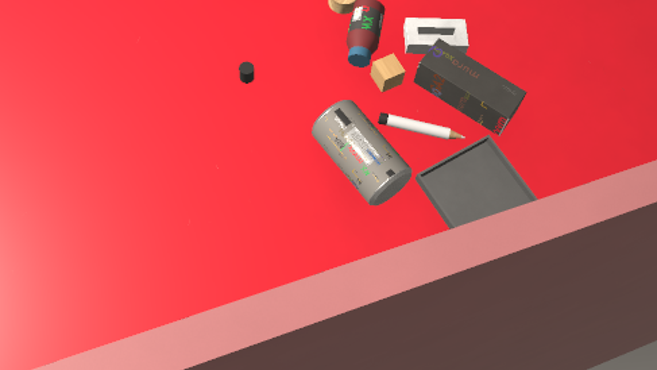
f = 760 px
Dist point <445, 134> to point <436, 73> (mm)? about 79 mm
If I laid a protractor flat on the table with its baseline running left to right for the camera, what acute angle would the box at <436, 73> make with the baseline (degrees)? about 36°
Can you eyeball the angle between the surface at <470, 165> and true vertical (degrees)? about 90°
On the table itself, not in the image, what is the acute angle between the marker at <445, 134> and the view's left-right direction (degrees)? about 13°
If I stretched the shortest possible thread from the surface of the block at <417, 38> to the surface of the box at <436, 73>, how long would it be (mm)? about 7 mm
